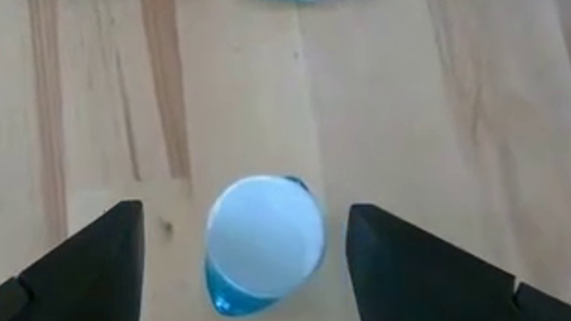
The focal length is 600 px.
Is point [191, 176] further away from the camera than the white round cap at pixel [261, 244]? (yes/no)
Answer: Yes
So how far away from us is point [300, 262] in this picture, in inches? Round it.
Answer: Maybe 4 in.
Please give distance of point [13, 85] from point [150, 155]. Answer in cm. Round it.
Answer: That's roughly 6 cm.
